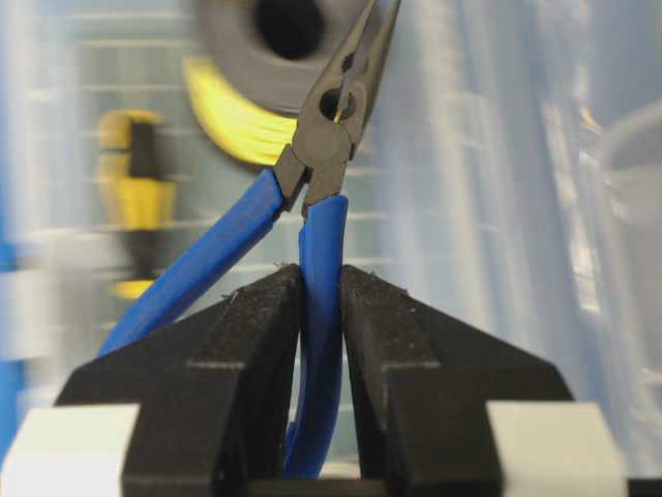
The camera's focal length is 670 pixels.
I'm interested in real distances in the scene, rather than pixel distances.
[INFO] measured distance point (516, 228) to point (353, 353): 0.26 m.
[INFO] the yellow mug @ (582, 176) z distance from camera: Not in this picture.
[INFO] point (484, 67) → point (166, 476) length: 0.34 m.
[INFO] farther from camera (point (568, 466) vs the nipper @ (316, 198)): The nipper @ (316, 198).
